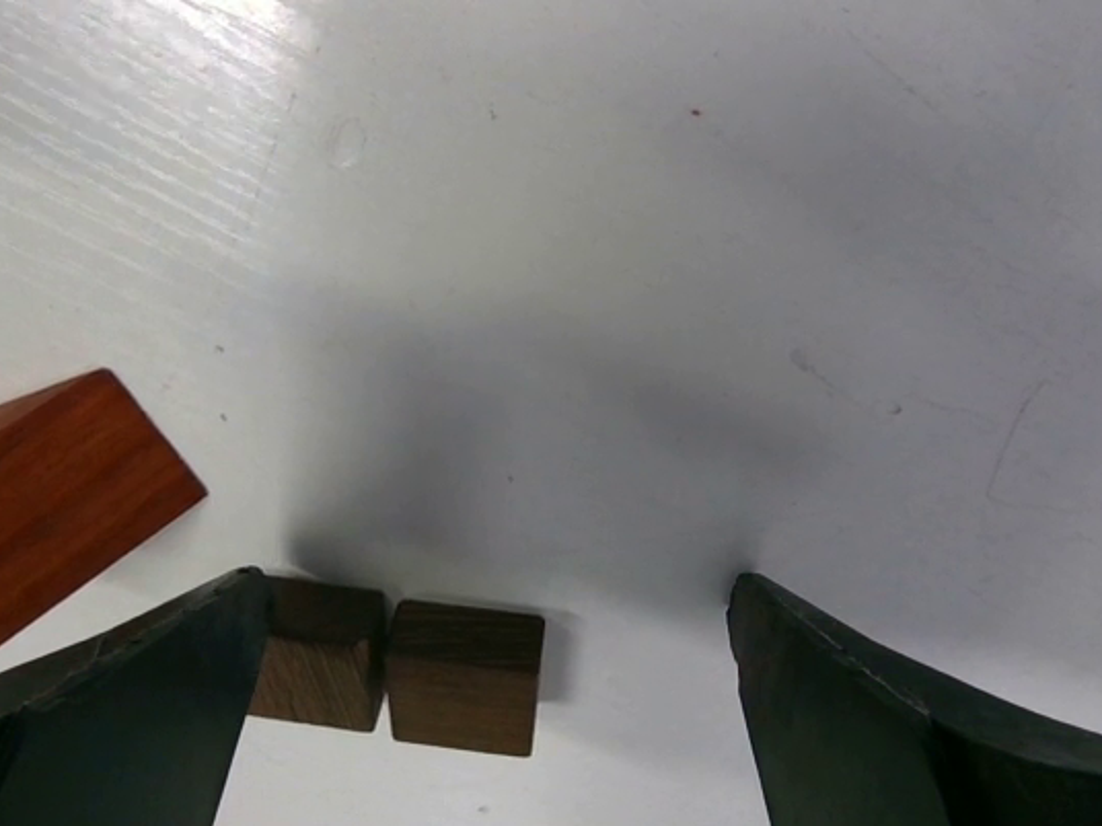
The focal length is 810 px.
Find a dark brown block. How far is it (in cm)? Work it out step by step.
Pixel: (463, 666)
Edges: (387, 669), (536, 686)
Span in the image = sqrt((536 - 387)^2 + (686 - 669)^2) = 150 px
True span ≈ 2.9 cm
Depth = focal length * true span / span in the image = 810 * 2.9 / 150 = 15.7 cm
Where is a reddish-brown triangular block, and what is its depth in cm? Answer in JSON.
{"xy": [21, 498], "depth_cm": 13.1}
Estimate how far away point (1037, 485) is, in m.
0.13
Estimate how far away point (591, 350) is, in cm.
12.1
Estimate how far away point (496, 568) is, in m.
0.15
